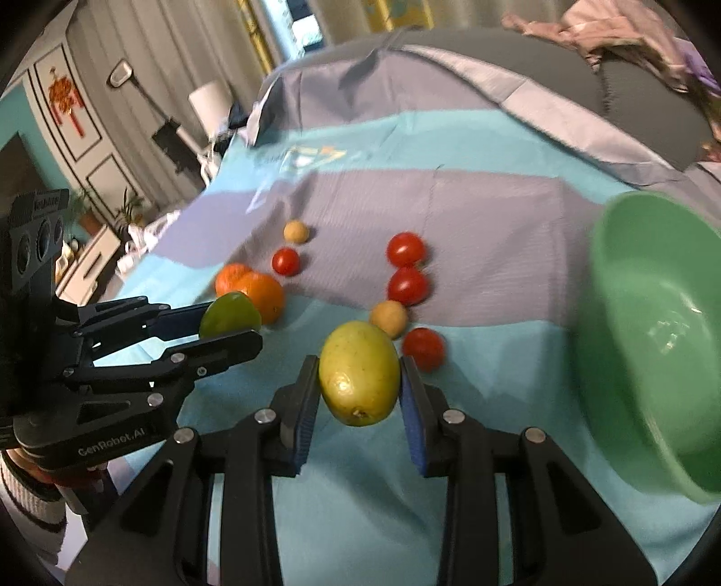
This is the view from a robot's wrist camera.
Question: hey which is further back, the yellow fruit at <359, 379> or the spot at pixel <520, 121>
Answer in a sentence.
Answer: Of the yellow fruit at <359, 379> and the spot at pixel <520, 121>, the one sitting further away is the spot at pixel <520, 121>.

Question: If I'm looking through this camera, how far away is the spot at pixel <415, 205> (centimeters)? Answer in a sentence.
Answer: Looking through the camera, the spot at pixel <415, 205> is about 25.5 centimeters away.

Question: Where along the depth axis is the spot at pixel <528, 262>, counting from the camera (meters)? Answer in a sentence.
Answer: The spot at pixel <528, 262> is at a depth of 0.167 meters.

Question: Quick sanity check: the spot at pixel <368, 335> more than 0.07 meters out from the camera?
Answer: Yes.

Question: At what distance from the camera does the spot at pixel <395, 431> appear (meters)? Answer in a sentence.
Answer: The spot at pixel <395, 431> is at a depth of 0.145 meters.

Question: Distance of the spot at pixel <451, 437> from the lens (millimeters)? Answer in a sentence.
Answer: Seen from the camera, the spot at pixel <451, 437> lies at a depth of 71 millimeters.

